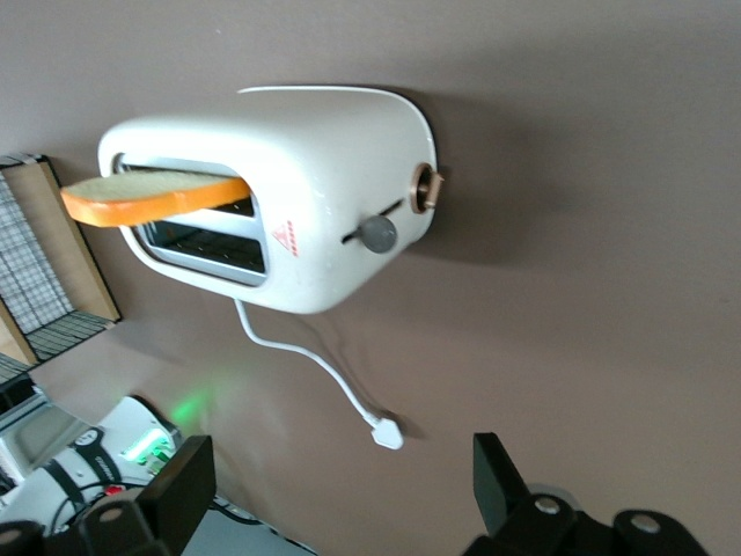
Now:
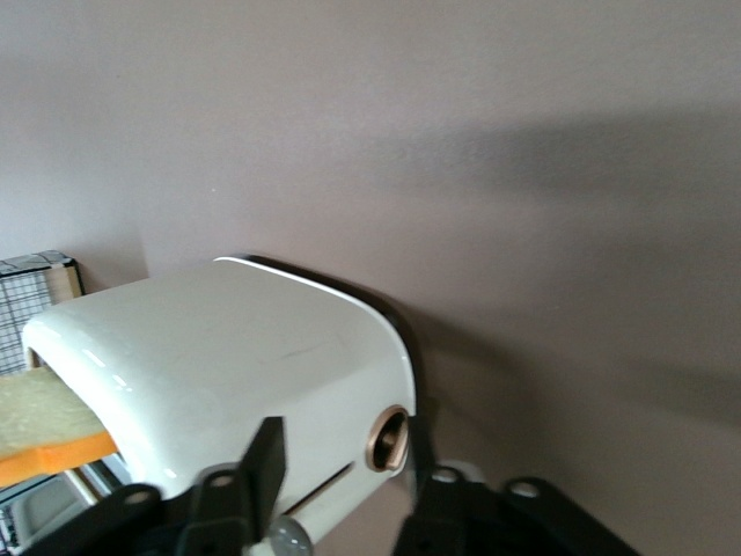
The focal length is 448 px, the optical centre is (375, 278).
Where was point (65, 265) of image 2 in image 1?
[37, 161]
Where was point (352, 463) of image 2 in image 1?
[403, 200]
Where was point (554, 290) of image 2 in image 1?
[540, 44]
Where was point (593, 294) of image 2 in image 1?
[569, 40]
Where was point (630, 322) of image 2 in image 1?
[595, 55]
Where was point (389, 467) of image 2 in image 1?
[428, 206]
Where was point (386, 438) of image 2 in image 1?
[421, 188]
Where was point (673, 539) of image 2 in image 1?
[624, 211]
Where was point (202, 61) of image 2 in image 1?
out of view
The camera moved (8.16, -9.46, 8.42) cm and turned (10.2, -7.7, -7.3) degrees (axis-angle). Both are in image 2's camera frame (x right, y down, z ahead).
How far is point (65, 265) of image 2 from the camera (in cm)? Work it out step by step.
Same point in image 1: (37, 161)
Lens distortion: small
With the camera's turn undone = (37, 161) rotated by (-10.2, 7.7, 7.3) degrees = (143, 216)
Shift in x = 143 - 65 = 78 px
Pixels from centre = 143 - 375 = -232 px
Depth = (focal length * move right - pixels from centre * move ahead) / shift = (448 * 8.16 - (-232) * 8.42) / 78 = (3655.68 - (-1953.44)) / 78 = 5609.12 / 78 = 71.9 cm
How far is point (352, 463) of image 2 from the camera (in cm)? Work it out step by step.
Same point in image 1: (403, 200)
Lens distortion: small
With the camera's turn undone = (403, 200) rotated by (-10.2, 7.7, 7.3) degrees = (468, 288)
Shift in y = 288 - 463 = -175 px
Pixels from centre = 288 - 278 = 10 px
Depth = (focal length * move down - pixels from centre * move ahead) / shift = (448 * (-9.46) - 10 * 8.42) / (-175) = (-4238.08 - 84.2) / (-175) = -4322.28 / (-175) = 24.7 cm
